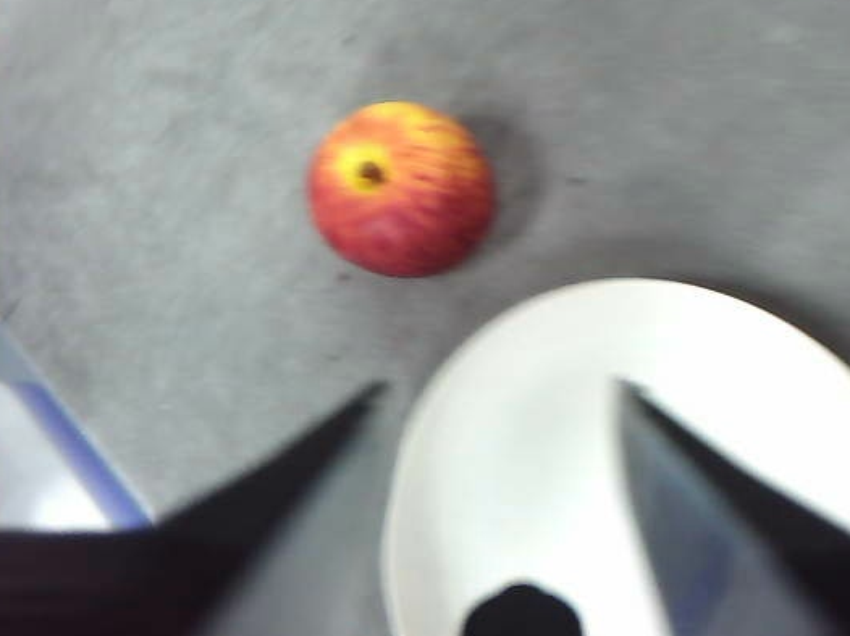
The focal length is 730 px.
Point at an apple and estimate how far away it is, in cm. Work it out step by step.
Position in the image: (398, 178)
Edges: (307, 188), (493, 188)
Span in pixels = 493 - 307 = 186 px
Actual span ≈ 7.4 cm
Distance = focal length * actual span / span in pixels = 730 * 7.4 / 186 = 29.0 cm
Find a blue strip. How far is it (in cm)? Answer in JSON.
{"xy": [104, 485], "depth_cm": 36.7}
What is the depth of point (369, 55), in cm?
36.2
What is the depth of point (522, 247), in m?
0.32
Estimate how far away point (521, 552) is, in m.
0.30
